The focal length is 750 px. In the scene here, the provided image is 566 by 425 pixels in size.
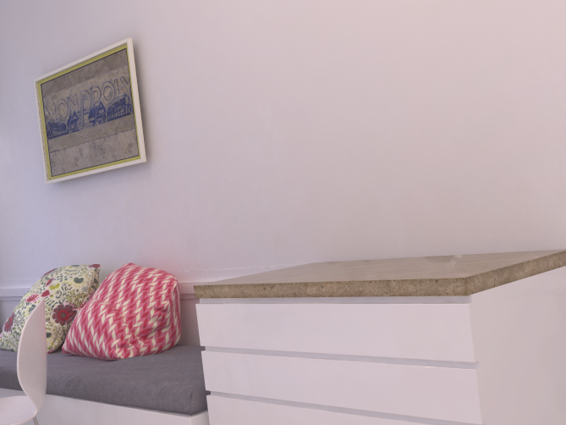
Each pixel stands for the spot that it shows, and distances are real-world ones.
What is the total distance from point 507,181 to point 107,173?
2287 mm

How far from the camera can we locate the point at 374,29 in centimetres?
284

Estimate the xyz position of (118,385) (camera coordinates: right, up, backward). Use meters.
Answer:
(-0.64, -0.67, -2.86)

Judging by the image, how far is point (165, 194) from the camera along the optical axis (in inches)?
147

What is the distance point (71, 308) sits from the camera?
3.88 meters

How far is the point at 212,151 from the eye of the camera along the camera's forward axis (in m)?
3.49

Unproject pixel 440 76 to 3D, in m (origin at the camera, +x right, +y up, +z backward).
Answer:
(0.55, 0.47, -2.67)

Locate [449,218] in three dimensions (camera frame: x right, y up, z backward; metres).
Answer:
(0.59, -0.02, -2.69)

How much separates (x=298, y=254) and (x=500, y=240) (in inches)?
35.7

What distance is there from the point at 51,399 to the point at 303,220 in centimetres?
135

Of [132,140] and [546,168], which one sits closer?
[546,168]

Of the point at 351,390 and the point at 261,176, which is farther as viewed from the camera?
the point at 261,176

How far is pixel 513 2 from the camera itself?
8.14 ft

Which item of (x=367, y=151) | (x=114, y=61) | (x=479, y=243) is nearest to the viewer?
(x=479, y=243)

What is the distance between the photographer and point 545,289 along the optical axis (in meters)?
2.21

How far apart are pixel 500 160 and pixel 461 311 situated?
0.82 metres

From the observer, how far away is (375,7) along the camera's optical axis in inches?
112

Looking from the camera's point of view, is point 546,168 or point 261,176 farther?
point 261,176

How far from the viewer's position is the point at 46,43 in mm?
4382

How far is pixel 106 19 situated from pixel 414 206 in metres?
2.11

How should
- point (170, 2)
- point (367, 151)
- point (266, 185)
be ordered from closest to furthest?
point (367, 151) < point (266, 185) < point (170, 2)

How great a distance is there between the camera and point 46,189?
4.51 metres

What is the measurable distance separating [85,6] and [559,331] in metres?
3.03
